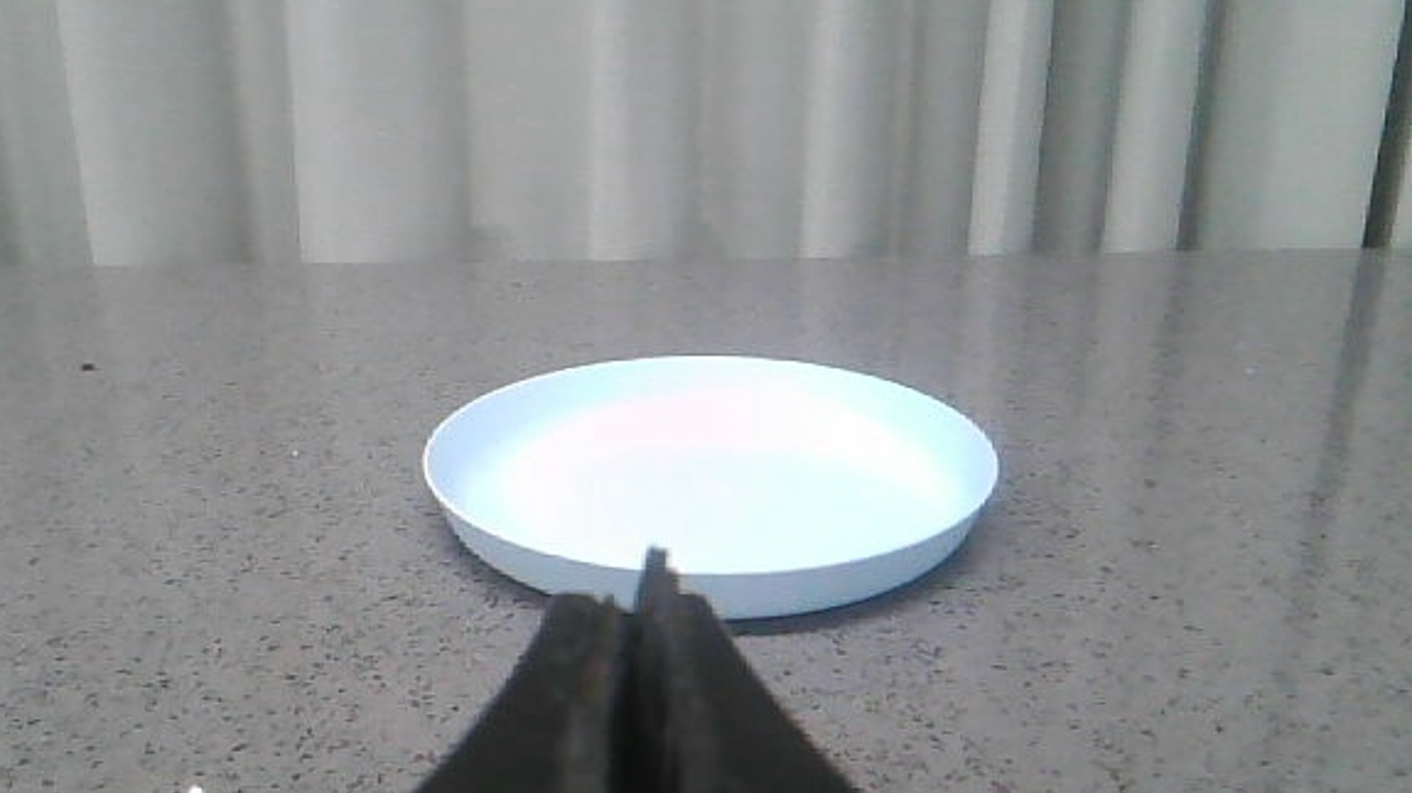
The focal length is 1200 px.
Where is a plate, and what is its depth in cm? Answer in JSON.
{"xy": [799, 484], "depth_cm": 41.2}
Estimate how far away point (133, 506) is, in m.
0.403
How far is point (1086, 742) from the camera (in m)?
0.272
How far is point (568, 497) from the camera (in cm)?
40.3
